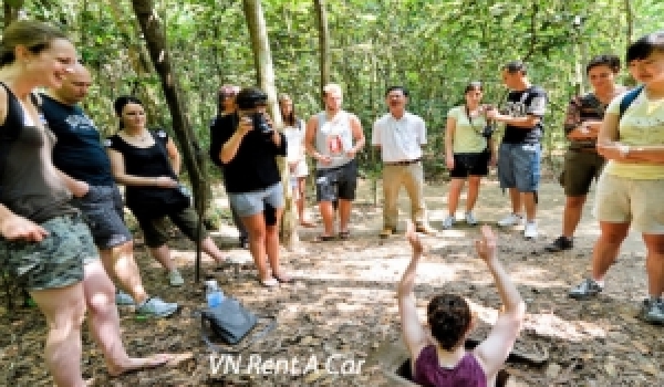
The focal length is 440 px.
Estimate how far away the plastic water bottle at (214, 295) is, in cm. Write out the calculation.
Edge pixels: (213, 278), (213, 307)
True size ≈ 21.2 cm
Apparent size = 307 - 278 = 29 px
Depth = focal length · true size / apparent size = 440 · 21.2 / 29 = 321.7 cm
